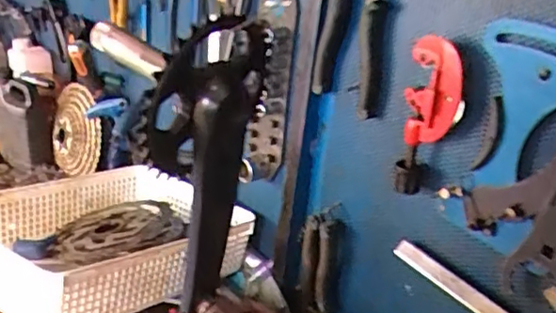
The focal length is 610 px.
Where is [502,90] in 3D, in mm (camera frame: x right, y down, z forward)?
(188, -55, 511)

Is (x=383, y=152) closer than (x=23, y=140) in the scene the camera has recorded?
Yes

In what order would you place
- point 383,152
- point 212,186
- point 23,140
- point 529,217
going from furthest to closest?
point 23,140 → point 383,152 → point 529,217 → point 212,186

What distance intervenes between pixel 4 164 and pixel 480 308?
3.201 feet

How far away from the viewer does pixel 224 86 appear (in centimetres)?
41.1

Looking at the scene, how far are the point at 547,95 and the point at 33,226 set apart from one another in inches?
26.57

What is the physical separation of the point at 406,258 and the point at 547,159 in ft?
0.562

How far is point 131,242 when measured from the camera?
747 mm

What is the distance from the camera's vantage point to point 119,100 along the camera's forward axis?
3.309ft

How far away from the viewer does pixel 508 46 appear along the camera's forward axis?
0.505 metres

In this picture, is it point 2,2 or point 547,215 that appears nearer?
point 547,215

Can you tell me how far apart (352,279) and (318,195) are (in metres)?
0.110

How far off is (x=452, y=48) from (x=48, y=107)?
88.5 cm

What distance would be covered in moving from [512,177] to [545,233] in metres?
0.053

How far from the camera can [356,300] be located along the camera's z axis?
723mm

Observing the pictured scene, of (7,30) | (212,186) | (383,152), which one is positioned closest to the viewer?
(212,186)

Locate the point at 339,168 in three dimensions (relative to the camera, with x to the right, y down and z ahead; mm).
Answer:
(72, 14, 718)

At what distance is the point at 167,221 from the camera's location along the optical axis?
2.703ft

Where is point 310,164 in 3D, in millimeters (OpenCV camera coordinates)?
(40, 9, 735)

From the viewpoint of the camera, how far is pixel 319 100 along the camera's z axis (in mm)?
699

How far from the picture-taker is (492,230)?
1.748 ft

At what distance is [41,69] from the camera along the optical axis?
52.97 inches

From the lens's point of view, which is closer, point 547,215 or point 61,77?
point 547,215
